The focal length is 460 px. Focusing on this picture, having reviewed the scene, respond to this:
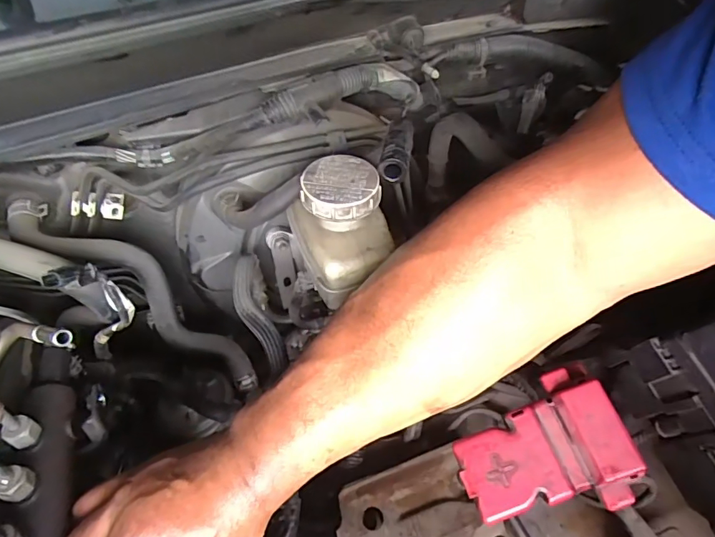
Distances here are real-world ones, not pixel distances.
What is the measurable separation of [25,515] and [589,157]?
0.37m

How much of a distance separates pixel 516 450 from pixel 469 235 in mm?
134

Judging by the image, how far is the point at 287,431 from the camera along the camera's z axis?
27.2 cm

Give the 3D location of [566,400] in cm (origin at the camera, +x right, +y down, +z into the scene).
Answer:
(12.5, 7.9, 27.7)

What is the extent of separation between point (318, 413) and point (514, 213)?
156 millimetres

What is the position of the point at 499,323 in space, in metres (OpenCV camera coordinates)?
(0.074, 0.029, 0.242)

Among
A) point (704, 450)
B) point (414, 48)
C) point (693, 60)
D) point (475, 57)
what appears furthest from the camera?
point (475, 57)

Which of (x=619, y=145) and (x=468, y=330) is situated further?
(x=468, y=330)

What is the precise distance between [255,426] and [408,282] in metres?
0.13

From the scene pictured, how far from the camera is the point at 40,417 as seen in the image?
32.1 centimetres

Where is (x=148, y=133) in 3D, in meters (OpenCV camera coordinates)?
(-0.172, -0.111, 0.380)

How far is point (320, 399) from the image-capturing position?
271mm

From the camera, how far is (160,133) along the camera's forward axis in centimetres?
38.2

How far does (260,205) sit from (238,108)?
81 millimetres

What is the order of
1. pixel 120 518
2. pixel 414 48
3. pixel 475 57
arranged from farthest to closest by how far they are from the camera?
pixel 475 57 → pixel 414 48 → pixel 120 518

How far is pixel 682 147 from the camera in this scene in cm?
19.1

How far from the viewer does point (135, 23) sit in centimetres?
28.0

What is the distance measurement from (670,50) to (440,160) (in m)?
0.22

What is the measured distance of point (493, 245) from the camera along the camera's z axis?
23.3 cm

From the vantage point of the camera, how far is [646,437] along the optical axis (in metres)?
0.36

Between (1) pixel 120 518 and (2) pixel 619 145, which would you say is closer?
(2) pixel 619 145

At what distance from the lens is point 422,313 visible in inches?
9.70

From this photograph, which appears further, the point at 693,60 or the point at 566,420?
the point at 566,420
